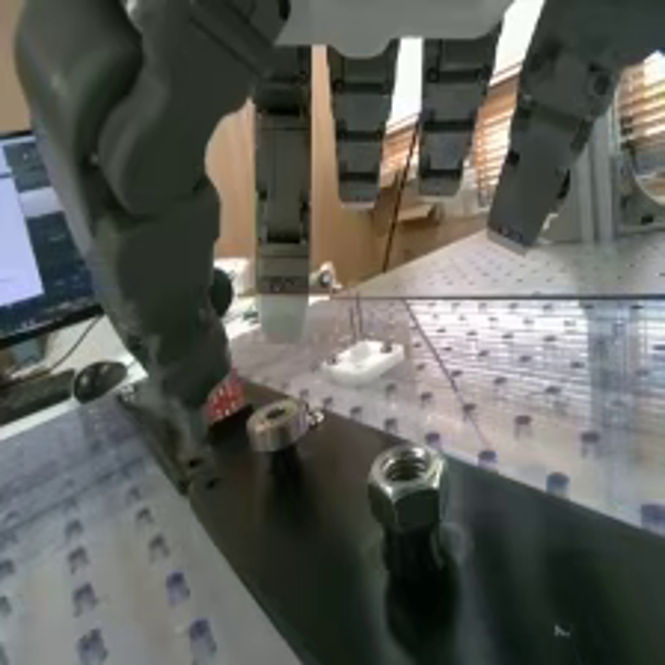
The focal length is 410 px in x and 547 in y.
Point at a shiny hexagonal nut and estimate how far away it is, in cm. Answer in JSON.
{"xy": [408, 482], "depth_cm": 9.7}
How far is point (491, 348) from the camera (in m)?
0.228
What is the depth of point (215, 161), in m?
2.500
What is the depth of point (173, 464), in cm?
18.5
